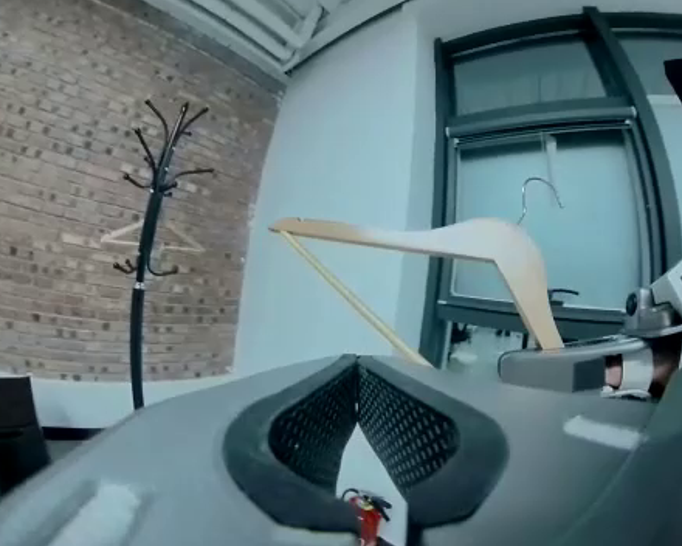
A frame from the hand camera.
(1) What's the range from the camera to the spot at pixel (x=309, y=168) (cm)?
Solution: Approx. 113.0 cm.
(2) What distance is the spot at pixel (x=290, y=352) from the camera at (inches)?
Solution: Approx. 43.0 in.
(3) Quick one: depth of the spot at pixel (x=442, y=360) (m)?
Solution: Approx. 1.052 m.
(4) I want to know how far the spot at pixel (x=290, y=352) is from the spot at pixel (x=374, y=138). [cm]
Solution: Approx. 103.4 cm.
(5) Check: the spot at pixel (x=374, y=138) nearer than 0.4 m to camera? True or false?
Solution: False.
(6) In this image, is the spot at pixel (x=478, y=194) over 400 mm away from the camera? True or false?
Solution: True.
